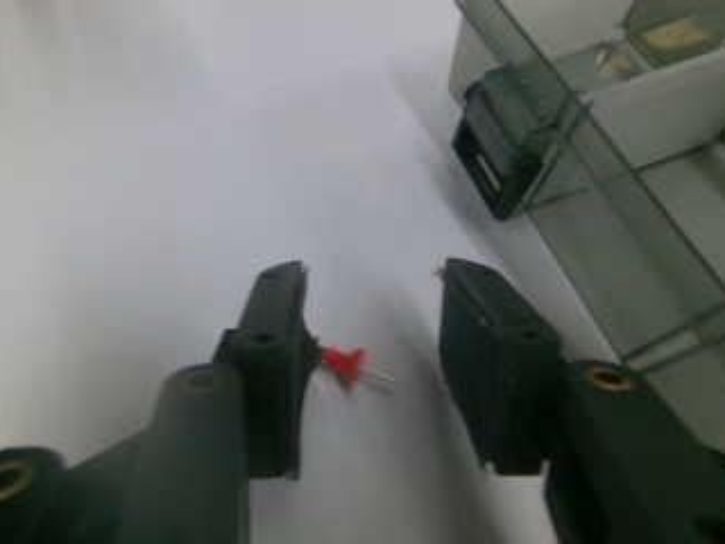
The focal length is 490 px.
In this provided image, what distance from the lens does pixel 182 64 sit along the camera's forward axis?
0.163 meters

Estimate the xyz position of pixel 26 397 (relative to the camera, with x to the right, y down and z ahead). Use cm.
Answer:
(-8.3, 3.1, 11.6)

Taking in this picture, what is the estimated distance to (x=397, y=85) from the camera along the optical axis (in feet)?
0.518

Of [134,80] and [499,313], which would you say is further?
[134,80]

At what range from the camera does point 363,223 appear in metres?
0.136

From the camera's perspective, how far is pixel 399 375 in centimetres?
11.9

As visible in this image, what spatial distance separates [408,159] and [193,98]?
0.073 m

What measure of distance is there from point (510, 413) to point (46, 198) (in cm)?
14.1

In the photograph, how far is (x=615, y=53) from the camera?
162 mm

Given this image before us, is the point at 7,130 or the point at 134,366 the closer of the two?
the point at 134,366

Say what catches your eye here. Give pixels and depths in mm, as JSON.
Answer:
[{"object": "small red push pin", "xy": [343, 366], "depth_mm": 117}]

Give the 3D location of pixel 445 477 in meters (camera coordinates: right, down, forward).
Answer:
(0.018, 0.045, 0.109)

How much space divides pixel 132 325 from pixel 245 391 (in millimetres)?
68

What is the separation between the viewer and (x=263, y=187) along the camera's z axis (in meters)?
0.142

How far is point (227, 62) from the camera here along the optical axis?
16.3 centimetres

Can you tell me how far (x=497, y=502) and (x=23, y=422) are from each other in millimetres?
112

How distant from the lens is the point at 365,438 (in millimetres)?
113

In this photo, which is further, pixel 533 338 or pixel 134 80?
pixel 134 80
